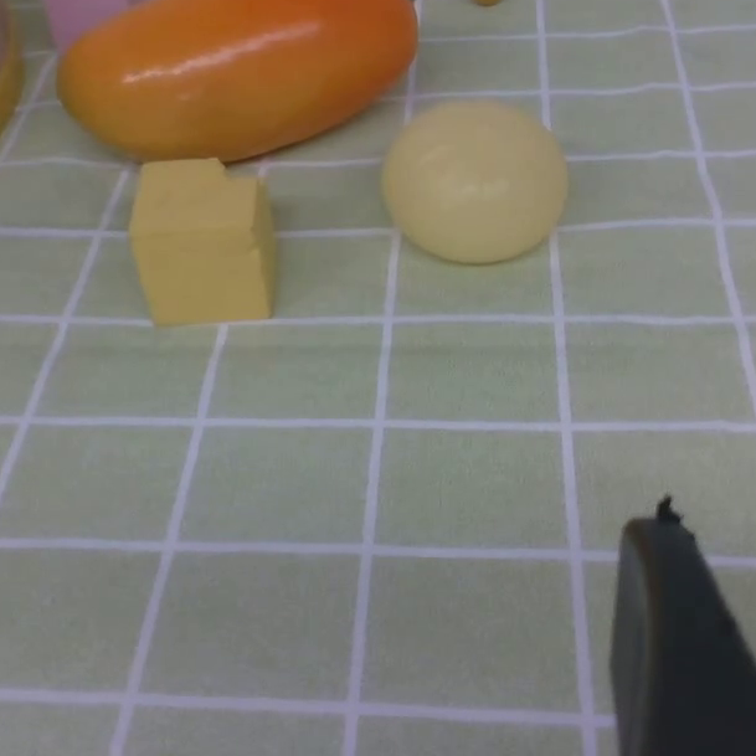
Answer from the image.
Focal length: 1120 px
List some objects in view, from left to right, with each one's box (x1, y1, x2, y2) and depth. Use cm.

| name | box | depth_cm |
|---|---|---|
| yellow block | [129, 159, 276, 326] | 30.9 |
| yellow potato | [382, 99, 569, 264] | 32.1 |

